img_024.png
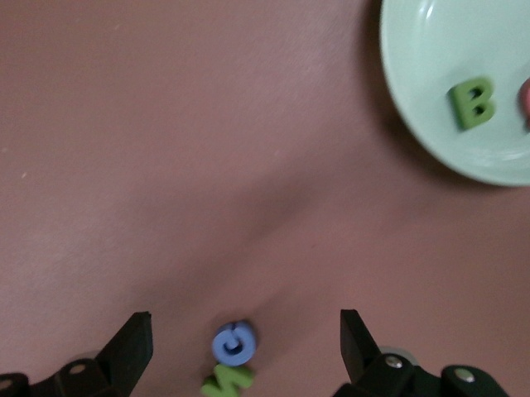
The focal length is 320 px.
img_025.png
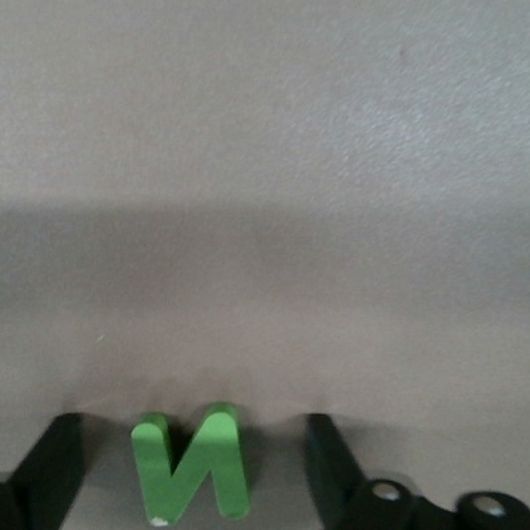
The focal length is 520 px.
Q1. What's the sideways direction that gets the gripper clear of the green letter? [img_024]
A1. left

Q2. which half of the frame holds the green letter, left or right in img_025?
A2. left

